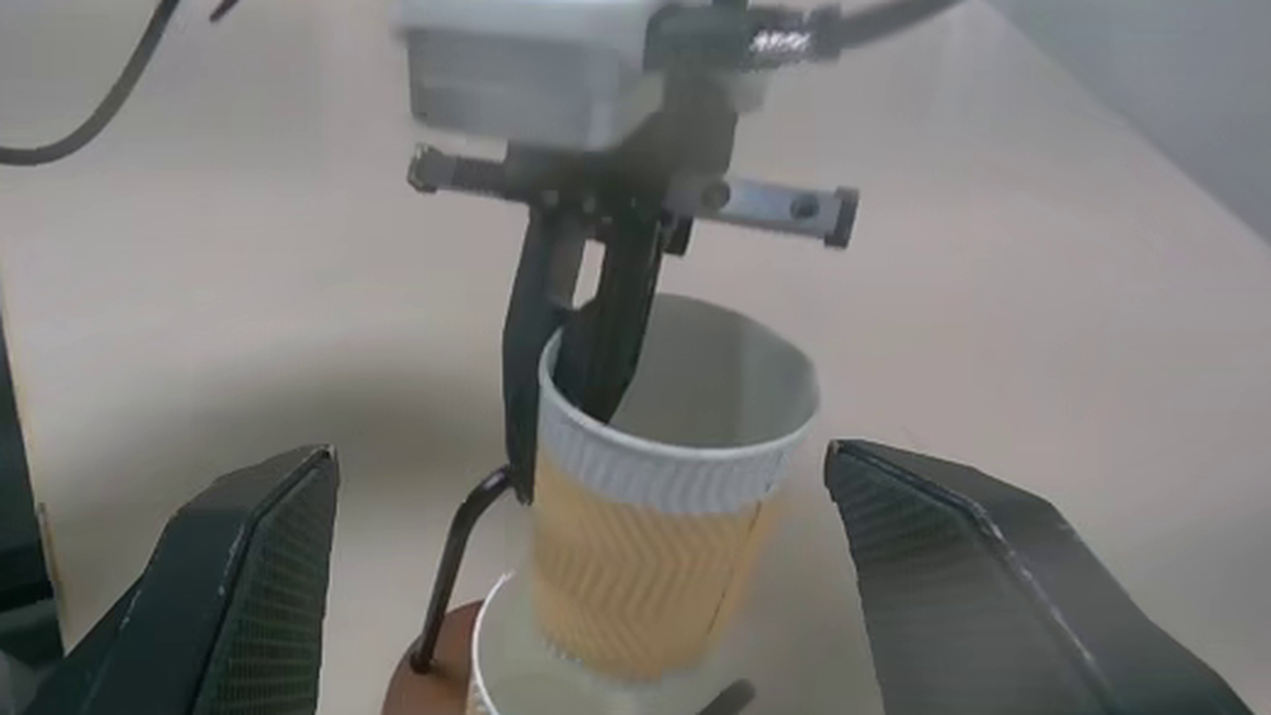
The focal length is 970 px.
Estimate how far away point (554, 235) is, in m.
0.233
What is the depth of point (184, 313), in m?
0.441
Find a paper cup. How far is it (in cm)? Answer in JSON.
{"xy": [655, 506], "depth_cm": 21.7}
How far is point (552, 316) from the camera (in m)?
0.243
